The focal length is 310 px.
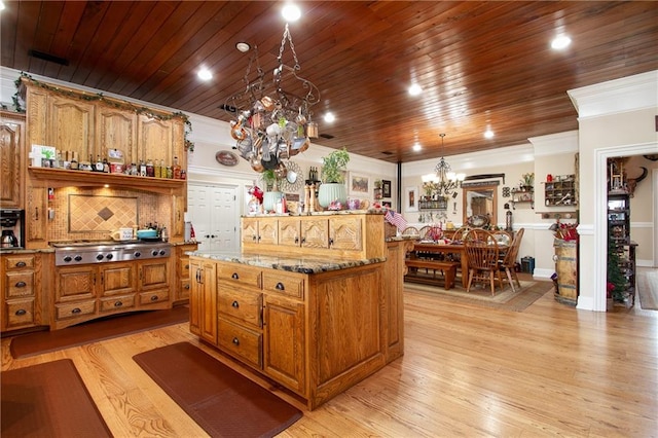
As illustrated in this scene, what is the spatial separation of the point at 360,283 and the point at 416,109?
12.0ft

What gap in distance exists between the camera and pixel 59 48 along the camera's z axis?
323 cm

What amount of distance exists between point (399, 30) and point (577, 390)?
3249 millimetres

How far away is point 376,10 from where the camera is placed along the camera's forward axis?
2594mm

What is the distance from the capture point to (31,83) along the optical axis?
3.46 m

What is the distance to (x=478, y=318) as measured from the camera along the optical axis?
12.7 feet

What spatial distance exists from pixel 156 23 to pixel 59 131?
6.57ft

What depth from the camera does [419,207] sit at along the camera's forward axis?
366 inches

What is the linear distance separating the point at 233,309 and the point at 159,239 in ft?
8.19

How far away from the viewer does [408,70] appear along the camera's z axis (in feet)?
12.1

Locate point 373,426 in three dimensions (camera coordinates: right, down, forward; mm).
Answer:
(267, 1236, 1850)

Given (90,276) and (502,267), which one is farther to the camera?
(502,267)

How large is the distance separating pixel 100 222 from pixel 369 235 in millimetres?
4000

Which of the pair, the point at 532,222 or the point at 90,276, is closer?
the point at 90,276

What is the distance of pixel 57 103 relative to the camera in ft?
12.0

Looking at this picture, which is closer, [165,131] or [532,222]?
[165,131]

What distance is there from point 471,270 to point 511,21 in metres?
3.72

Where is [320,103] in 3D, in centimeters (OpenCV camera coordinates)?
(-14, -179, 480)

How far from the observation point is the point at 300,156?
281 inches

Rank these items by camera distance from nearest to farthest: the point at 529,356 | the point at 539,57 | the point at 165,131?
the point at 529,356 → the point at 539,57 → the point at 165,131

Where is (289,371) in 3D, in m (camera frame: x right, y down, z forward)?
(-0.27, 1.05, 2.12)

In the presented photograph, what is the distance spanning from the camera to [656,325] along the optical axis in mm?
3547

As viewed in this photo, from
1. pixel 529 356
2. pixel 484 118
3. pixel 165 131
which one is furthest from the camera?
pixel 484 118
